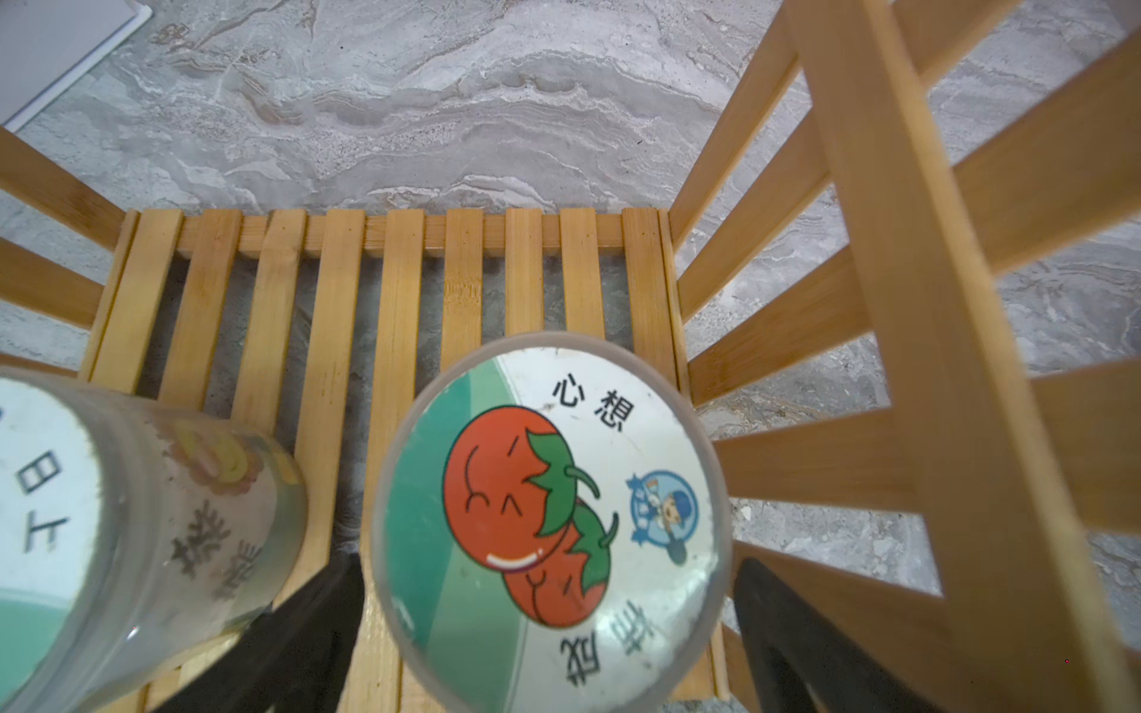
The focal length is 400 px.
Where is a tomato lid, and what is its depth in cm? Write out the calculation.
Location: (552, 523)
Opposite edges: (374, 525), (730, 519)
Apparent size = √((730 - 374)² + (525 - 519)²) = 356 px
Physical size ≈ 8.4 cm
Distance = focal length · physical size / apparent size = 400 · 8.4 / 356 = 9.4 cm
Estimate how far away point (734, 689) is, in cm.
15.7
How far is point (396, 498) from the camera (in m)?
0.093
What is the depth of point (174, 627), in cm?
11.1
